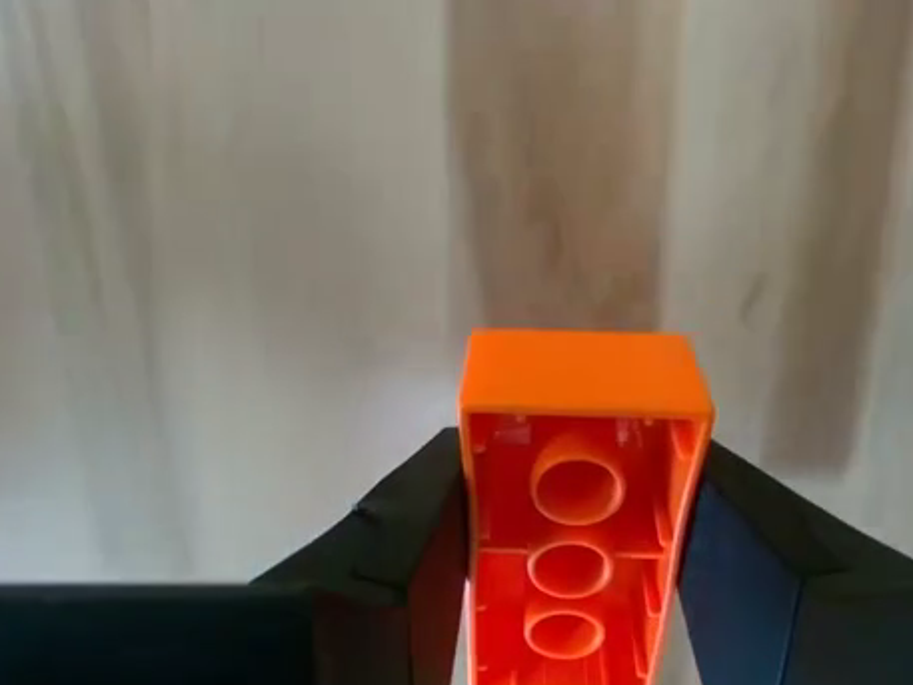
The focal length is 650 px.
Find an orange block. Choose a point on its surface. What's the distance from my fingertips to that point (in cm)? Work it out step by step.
Where the fingertips would meet: at (568, 462), depth ≈ 11.0 cm
Orange block: at (586, 404), depth ≈ 8.1 cm
Forward = object depth − fingertip depth = 8.1 − 11.0 = -2.9 cm
Right of the fingertips ≈ 0.0 cm
Down from the fingertips ≈ -1.2 cm
Distance = √(forward² + right² + down²) = √((-2.9)² + 0.0² + (-1.2)²) = 3.1 cm
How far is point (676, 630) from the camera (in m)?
0.158
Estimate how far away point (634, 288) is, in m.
0.135
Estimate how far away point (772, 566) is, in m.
0.065
